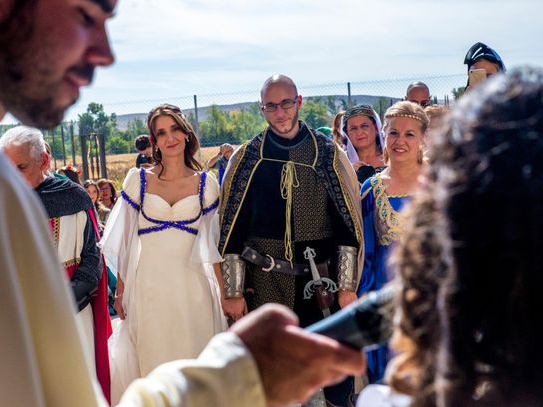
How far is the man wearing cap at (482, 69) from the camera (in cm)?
506.2
